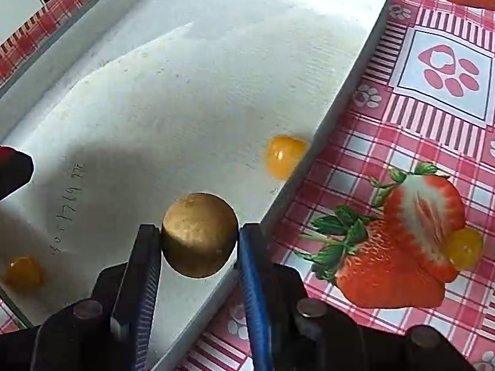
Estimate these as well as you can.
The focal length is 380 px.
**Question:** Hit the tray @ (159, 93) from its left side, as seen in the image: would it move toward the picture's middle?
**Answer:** Yes.

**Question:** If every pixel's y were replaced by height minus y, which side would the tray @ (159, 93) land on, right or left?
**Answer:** Left.

